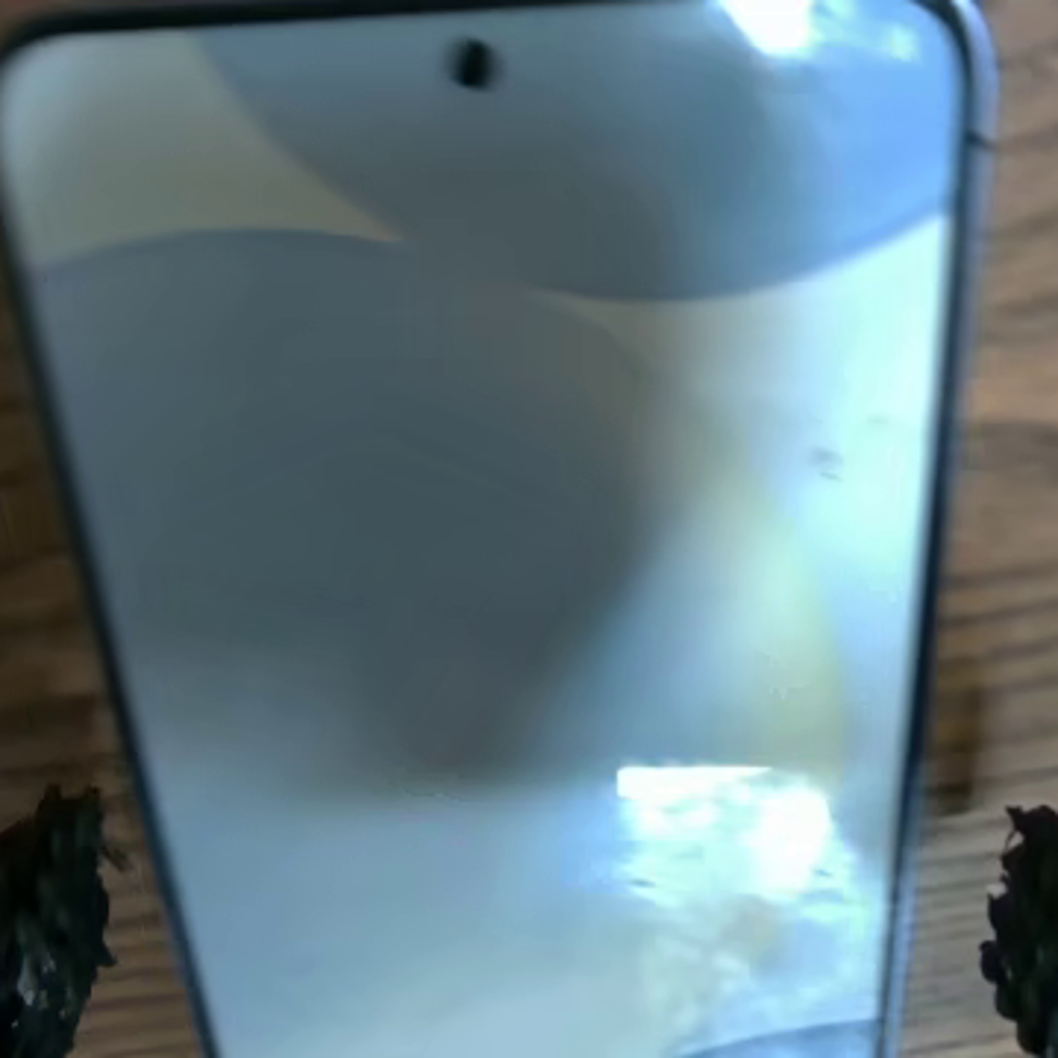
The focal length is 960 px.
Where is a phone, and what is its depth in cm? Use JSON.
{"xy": [492, 274], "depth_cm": 8.1}
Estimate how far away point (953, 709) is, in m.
0.099
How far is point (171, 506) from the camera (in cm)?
8.8
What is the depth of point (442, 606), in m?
0.092
